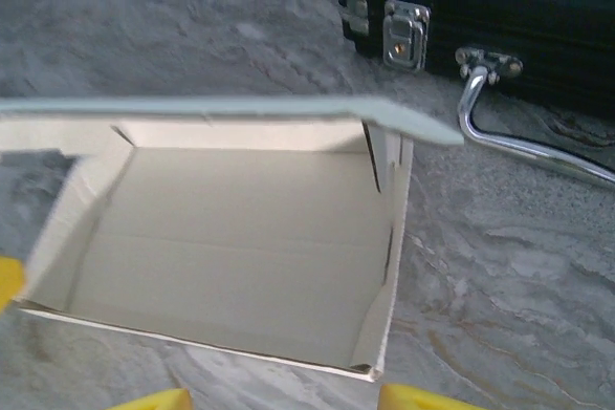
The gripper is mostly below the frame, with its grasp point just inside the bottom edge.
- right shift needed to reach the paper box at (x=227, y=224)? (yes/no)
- No
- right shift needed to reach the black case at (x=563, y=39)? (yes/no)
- Yes
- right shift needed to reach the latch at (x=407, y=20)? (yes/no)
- Yes
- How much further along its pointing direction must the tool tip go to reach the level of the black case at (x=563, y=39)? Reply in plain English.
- The axial distance from the jaws to the black case at (x=563, y=39) is 14.5 cm.
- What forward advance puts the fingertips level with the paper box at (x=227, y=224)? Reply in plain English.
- Counting only the direction the gripper points, the paper box at (x=227, y=224) is ahead of the jaw tips by 16.3 cm.
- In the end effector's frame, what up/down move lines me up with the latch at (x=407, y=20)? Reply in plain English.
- For the arm to point straight at the latch at (x=407, y=20), its up/down shift in the gripper's own frame is 9.2 cm up.
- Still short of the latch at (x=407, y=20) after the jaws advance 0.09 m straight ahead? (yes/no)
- Yes
